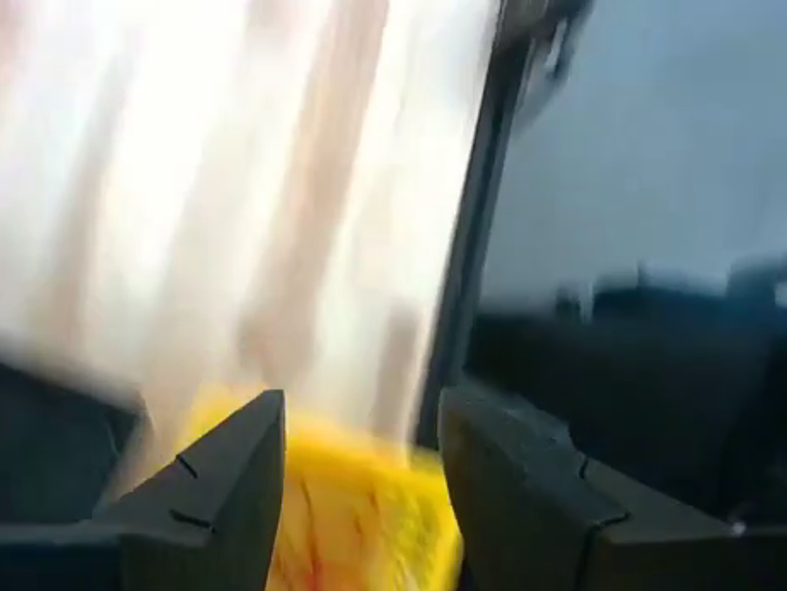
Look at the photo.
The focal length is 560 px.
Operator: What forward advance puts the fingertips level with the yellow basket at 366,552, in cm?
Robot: 9.9 cm
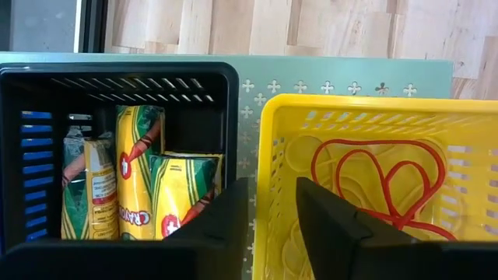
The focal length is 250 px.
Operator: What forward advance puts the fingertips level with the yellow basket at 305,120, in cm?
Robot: 2.5 cm
